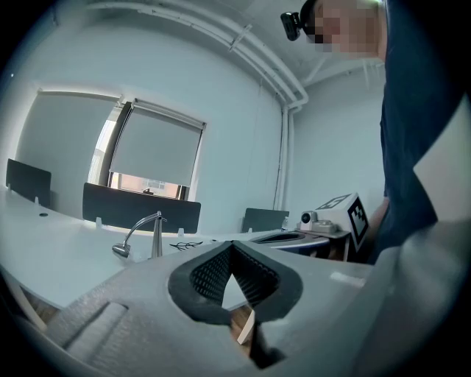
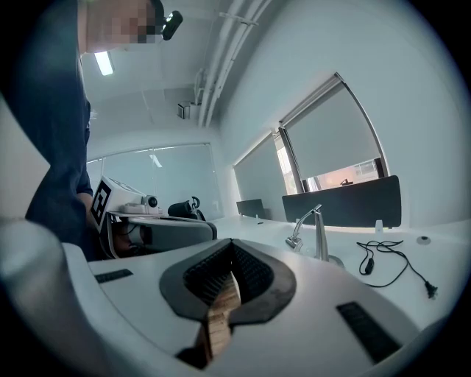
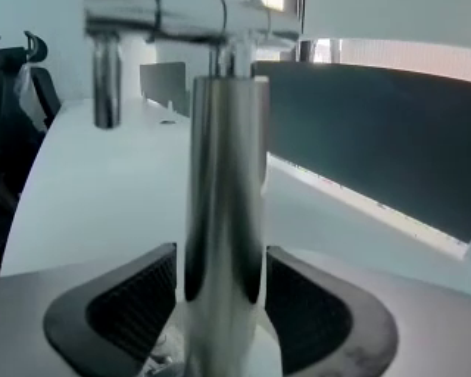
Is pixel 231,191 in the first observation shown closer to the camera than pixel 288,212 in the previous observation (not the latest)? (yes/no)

No

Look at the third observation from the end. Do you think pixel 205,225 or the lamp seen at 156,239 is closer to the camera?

The lamp seen at 156,239

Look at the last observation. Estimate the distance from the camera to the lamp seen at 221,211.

8.3 centimeters

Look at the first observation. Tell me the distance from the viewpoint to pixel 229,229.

105.0 centimeters

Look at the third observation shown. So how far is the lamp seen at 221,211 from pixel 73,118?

120.6 centimeters

